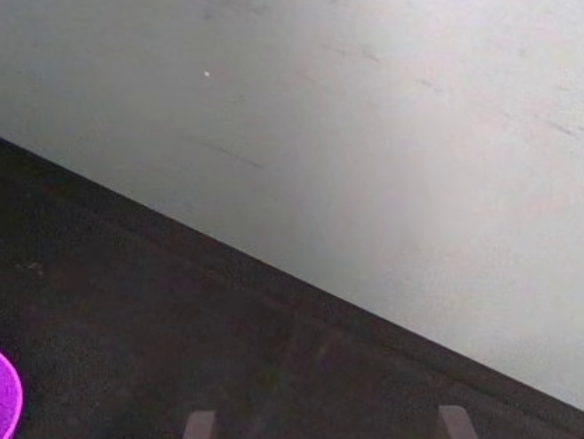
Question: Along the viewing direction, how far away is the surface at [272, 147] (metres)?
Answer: ~0.714 metres

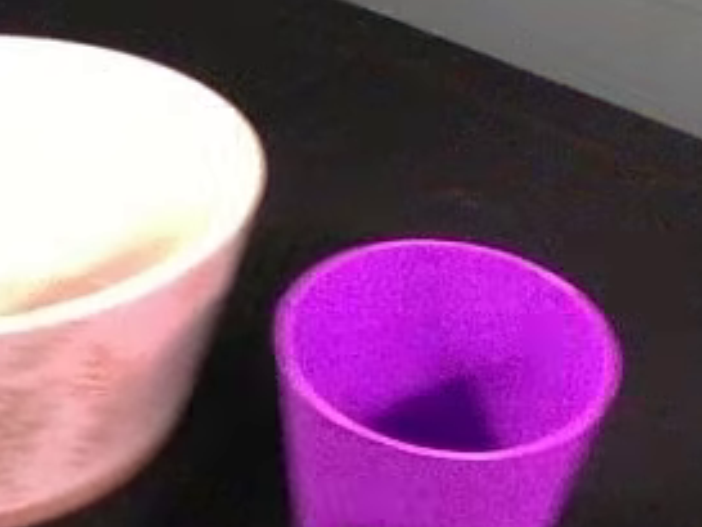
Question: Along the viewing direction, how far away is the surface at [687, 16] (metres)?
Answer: ~0.719 metres

